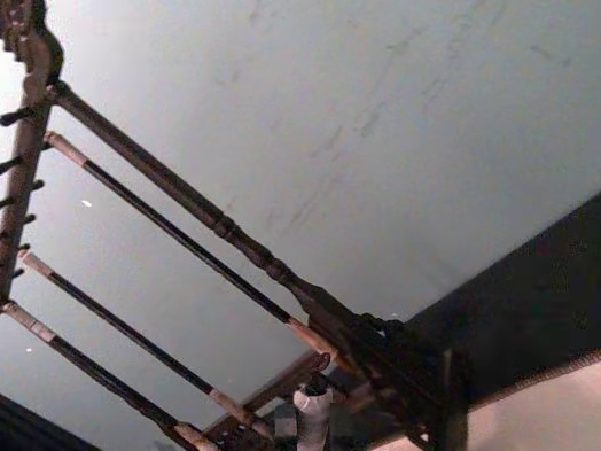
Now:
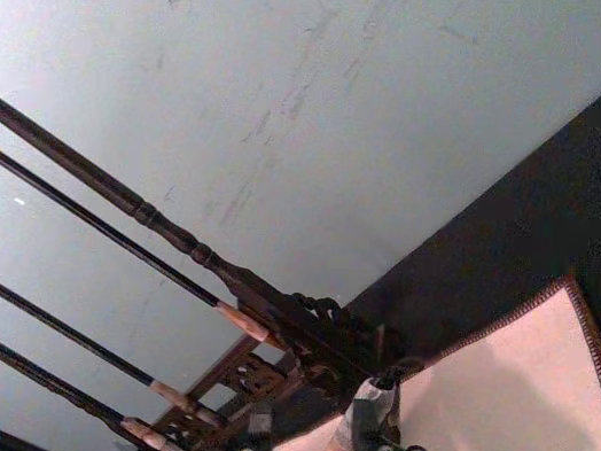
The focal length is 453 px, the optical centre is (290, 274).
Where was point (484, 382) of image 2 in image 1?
[570, 422]
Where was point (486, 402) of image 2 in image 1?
[573, 444]
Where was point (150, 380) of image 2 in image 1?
[210, 389]
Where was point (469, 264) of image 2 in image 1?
[547, 293]
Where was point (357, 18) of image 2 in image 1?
[441, 37]
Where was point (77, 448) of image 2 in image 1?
[119, 444]
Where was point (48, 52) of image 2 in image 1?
[129, 64]
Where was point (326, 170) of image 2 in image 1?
[395, 188]
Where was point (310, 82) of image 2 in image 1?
[386, 99]
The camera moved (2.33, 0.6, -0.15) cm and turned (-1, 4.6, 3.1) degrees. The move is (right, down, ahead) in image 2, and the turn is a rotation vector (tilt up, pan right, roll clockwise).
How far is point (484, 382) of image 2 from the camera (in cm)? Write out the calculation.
In image 1: (570, 422)
Lens distortion: small
With the camera's turn undone = (570, 422) rotated by (1, -4.6, -3.1) degrees = (528, 393)
Shift in x = 528 - 484 = 44 px
Pixels from centre = 528 - 290 = 238 px
Depth = (focal length × move right - pixels from centre × move ahead) / shift = (453 × 2.33 - 238 × (-0.15)) / 44 = (1055.49 - (-35.7)) / 44 = 1091.19 / 44 = 24.8 cm
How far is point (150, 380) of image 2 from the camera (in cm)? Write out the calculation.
In image 1: (210, 389)
Lens distortion: small
With the camera's turn undone = (210, 389) rotated by (1, -4.6, -3.1) degrees = (179, 388)
Shift in x = 179 - 150 = 29 px
Pixels from centre = 179 - 290 = -111 px
Depth = (focal length × move right - pixels from centre × move ahead) / shift = (453 × 2.33 - (-111) × (-0.15)) / 29 = (1055.49 - 16.65) / 29 = 1038.84 / 29 = 35.8 cm
